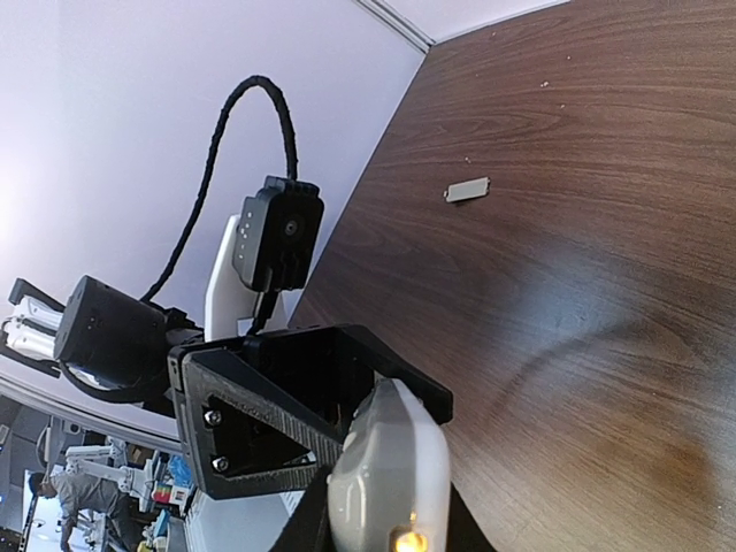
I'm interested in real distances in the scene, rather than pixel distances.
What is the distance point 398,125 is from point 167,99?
1.385 feet

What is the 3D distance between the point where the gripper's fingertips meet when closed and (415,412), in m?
0.03

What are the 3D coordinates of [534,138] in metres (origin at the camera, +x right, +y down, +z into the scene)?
(0.179, -0.150, 0.392)

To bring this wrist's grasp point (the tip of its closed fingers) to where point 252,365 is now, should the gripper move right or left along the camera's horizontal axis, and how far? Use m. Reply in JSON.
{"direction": "left", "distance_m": 0.058}

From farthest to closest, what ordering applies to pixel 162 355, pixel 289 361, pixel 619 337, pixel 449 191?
pixel 449 191
pixel 619 337
pixel 162 355
pixel 289 361

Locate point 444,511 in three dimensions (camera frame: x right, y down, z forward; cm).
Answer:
(1.2, 4.1, 5.9)

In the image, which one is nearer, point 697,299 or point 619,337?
point 697,299

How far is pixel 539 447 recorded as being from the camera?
0.26m

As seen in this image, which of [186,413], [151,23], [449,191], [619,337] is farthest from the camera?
[151,23]

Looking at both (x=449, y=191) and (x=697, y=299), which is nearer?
(x=697, y=299)

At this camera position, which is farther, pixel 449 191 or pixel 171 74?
pixel 171 74

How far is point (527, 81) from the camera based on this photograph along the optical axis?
435 mm

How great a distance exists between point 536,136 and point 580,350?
0.804 ft

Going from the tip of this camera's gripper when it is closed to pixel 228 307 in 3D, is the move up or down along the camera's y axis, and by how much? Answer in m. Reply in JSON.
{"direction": "up", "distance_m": 0.038}

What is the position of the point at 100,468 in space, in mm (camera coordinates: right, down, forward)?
(-945, 674, 1003)

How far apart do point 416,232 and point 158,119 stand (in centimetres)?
48.9

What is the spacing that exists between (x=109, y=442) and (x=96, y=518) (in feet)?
8.08

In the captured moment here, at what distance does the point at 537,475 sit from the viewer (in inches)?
9.87

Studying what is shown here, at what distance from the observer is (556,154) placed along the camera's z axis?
359 millimetres

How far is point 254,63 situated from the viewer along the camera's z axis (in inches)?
24.59

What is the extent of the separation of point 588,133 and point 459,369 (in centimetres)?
26.7

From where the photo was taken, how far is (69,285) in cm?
56.0

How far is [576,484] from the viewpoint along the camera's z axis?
0.734 ft

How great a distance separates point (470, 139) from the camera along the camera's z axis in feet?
1.59

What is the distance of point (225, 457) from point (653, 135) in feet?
1.28

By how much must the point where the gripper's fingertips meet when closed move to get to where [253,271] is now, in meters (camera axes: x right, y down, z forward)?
(-0.056, -0.055, 0.079)

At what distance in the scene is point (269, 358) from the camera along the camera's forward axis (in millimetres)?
178
